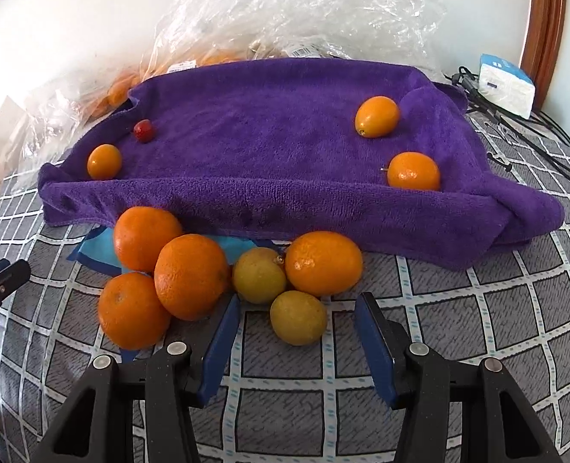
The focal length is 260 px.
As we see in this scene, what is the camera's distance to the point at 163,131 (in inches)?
9.17

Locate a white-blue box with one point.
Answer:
(504, 84)

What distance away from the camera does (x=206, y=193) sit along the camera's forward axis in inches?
5.11

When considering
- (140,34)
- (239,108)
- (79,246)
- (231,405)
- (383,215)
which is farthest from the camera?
(140,34)

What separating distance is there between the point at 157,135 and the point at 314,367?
0.243 metres

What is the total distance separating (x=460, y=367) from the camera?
6.4cm

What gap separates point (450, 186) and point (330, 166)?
0.267ft

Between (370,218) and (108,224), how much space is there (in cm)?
17.8

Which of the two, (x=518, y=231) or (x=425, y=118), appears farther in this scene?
(x=425, y=118)

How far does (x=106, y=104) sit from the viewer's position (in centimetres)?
31.5

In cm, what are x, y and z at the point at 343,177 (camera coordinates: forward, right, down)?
(16.9, 3.8, -3.6)

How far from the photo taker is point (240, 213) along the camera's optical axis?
13.4 cm

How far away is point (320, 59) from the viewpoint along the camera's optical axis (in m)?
0.239

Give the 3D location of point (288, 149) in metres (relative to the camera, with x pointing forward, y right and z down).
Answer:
(0.190, 0.002, -0.061)

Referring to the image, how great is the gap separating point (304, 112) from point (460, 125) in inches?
5.34

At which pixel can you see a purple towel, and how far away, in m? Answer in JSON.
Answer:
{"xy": [275, 153], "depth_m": 0.189}

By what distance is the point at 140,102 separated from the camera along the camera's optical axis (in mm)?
238

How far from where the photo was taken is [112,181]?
5.57 inches

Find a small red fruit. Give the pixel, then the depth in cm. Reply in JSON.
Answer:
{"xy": [143, 130], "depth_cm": 21.5}

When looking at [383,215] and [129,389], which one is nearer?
[129,389]
